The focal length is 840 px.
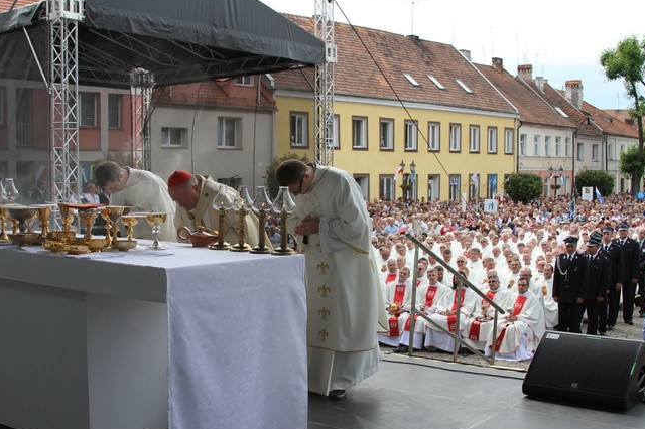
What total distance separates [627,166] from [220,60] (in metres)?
44.0

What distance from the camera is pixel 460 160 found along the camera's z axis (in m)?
39.8

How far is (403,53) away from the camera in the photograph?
39197 millimetres

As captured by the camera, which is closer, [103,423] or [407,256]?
[103,423]

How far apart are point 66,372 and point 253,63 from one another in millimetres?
8626

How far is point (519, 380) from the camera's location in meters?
6.17

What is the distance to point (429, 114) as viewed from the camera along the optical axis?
37.0 m

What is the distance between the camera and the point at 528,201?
3969 centimetres

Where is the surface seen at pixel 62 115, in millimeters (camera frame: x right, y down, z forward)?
(-3226, -1234, 10423)

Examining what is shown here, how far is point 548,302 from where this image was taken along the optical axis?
568 inches

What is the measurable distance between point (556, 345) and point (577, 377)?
1.06 ft

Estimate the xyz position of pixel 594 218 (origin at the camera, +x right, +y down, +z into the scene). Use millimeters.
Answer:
(8113, 106, 25092)

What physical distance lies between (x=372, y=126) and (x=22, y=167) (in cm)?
2334

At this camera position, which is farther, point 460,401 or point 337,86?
point 337,86

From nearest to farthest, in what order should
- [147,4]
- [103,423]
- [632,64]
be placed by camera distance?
[103,423] < [147,4] < [632,64]

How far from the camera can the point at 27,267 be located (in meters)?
4.58

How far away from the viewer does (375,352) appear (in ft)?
19.5

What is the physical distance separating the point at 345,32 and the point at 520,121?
13918mm

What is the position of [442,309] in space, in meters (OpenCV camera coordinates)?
(1.86, 1.47, 12.99)

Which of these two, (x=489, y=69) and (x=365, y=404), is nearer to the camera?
(x=365, y=404)

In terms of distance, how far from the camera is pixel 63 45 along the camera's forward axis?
10121 millimetres

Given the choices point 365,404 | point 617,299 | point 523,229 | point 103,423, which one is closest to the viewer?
point 103,423

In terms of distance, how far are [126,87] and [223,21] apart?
114 inches
